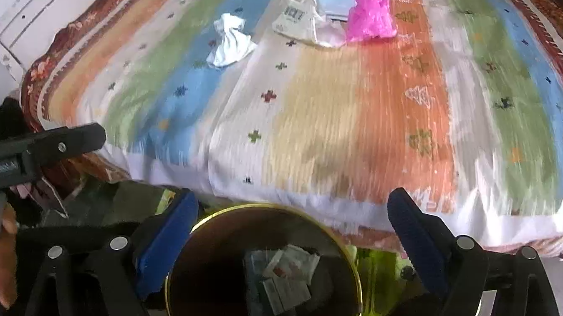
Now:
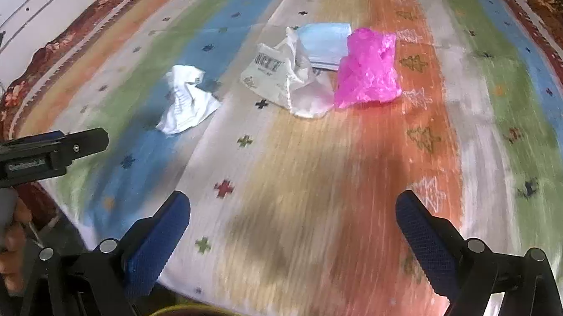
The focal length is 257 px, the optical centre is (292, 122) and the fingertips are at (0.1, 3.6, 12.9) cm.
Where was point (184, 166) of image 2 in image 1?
[232, 87]
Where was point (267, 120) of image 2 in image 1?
[296, 53]
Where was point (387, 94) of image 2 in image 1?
[385, 31]
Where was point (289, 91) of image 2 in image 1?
[314, 27]
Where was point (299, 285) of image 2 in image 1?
[332, 157]
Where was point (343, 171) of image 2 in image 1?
[357, 82]
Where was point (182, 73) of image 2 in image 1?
[227, 21]
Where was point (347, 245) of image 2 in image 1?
[365, 127]
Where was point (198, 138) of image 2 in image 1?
[242, 68]
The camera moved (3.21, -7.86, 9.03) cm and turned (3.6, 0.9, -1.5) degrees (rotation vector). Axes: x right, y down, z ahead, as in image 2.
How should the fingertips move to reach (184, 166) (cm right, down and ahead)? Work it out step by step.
In image 1: (232, 87)
Lens distortion: too large to triangulate
Estimated depth ≈ 26.6 cm
Right of the camera ≈ -12.0 cm
Down from the camera ≈ 4.8 cm
From the fingertips = (right, down, depth) - fingertips = (-12.0, 4.8, 26.6) - (0.1, 3.6, 12.9) = (-12.1, 1.2, 13.7) cm
Between the fingers? no
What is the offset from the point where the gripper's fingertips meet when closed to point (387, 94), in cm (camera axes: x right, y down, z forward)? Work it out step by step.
In image 1: (385, 31)
Lens distortion: too large to triangulate
Estimated depth ≈ 26.4 cm
Right of the camera ≈ 10.3 cm
Down from the camera ≈ -3.0 cm
From the fingertips = (right, down, depth) - fingertips = (10.3, -3.0, 26.4) - (0.1, 3.6, 12.9) = (10.2, -6.6, 13.5) cm
Between the fingers? no
